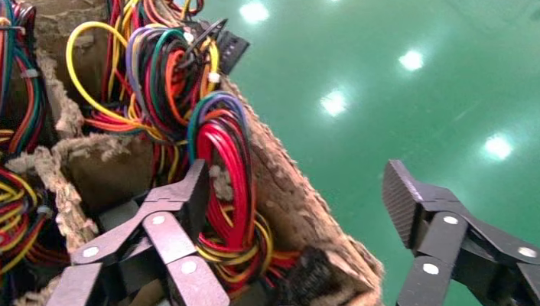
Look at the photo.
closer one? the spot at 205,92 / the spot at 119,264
The nearer one is the spot at 119,264.
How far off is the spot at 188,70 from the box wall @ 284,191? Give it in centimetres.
The distance is about 8.6 centimeters.
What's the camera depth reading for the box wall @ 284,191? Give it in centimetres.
Estimated at 17.7 centimeters.
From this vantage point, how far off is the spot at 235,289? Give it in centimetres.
Looks like 18.7 centimeters.
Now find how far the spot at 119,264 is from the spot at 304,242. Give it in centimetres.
Roughly 10.1 centimeters.
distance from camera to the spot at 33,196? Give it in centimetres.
17.1 centimeters.
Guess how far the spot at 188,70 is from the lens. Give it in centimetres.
That's 18.7 centimeters.
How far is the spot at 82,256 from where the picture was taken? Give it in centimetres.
Close to 9.1 centimeters.
